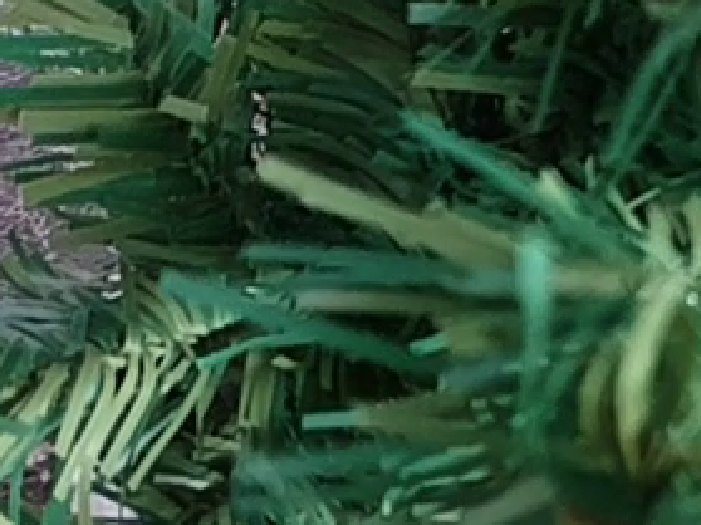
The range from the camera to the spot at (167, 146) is 0.09 metres.
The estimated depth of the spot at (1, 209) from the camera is 0.25 metres.
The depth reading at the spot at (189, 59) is 0.09 metres.
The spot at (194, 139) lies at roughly 0.09 metres from the camera.
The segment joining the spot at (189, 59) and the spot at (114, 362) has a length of 0.03 metres.
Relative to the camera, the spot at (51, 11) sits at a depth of 0.08 metres.
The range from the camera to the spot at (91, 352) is 0.09 metres.
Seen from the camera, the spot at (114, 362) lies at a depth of 0.10 metres.
